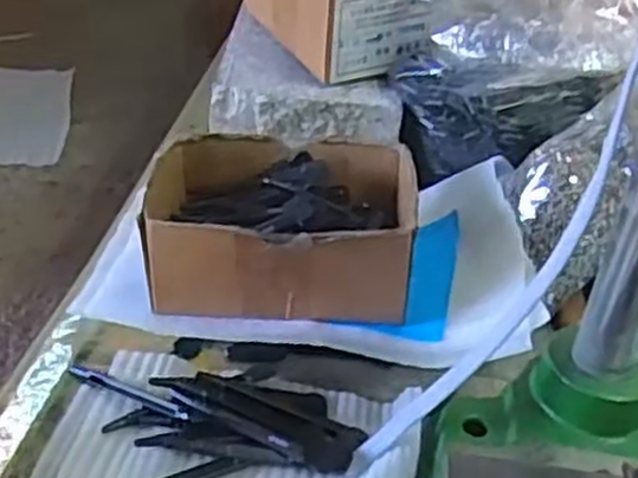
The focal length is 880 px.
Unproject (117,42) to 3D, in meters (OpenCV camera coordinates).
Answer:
(-0.441, -0.432, 1.914)

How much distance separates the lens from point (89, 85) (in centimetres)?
178.5

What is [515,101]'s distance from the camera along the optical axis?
61.0 centimetres

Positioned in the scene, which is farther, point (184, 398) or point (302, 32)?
point (302, 32)

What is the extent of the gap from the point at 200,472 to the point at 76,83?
148.1 centimetres

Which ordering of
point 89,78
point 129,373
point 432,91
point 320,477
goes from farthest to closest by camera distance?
1. point 89,78
2. point 432,91
3. point 129,373
4. point 320,477

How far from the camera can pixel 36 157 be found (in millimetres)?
1576

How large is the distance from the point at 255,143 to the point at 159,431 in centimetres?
21.9

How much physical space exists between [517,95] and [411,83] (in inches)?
2.93

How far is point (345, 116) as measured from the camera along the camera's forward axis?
2.089ft

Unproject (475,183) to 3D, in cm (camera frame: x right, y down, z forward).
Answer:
(10.6, -3.7, 60.1)

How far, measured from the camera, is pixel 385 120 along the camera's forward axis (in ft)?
2.104

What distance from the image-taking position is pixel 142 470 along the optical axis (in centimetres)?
44.2

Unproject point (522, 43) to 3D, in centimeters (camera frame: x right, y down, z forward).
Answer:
(13.2, -12.7, 57.6)

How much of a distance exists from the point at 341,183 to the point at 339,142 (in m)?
0.029

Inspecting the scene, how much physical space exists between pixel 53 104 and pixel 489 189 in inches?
51.69

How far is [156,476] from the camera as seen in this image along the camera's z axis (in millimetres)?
442

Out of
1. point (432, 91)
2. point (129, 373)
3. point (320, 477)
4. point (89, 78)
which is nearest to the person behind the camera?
point (320, 477)

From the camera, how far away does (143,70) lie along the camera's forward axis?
182.2 centimetres

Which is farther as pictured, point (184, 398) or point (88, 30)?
point (88, 30)

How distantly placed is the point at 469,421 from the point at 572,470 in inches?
2.50

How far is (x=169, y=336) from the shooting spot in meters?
0.523

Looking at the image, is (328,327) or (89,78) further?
(89,78)
